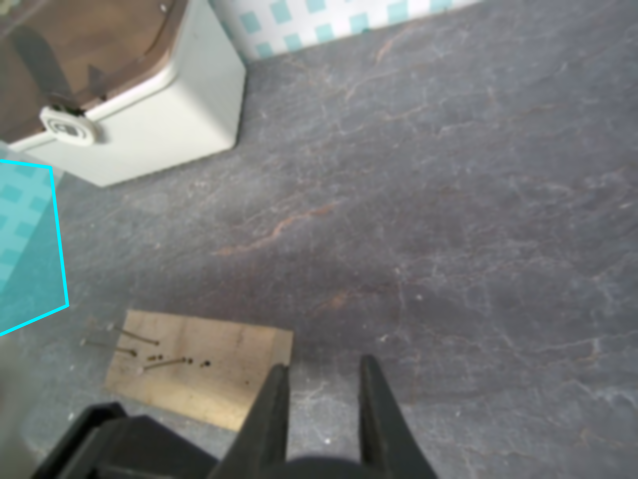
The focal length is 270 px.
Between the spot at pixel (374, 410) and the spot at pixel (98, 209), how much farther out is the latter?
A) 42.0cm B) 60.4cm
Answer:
A) 42.0cm
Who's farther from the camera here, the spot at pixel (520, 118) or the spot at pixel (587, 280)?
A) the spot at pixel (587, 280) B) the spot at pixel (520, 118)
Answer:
B) the spot at pixel (520, 118)
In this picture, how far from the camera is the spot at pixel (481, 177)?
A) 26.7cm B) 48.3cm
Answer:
A) 26.7cm
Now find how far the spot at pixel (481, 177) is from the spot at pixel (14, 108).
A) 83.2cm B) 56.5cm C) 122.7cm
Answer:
B) 56.5cm
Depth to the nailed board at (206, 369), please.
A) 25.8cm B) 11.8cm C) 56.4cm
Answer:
A) 25.8cm
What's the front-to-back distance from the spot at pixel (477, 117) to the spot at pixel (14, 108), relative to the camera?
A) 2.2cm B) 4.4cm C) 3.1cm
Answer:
B) 4.4cm
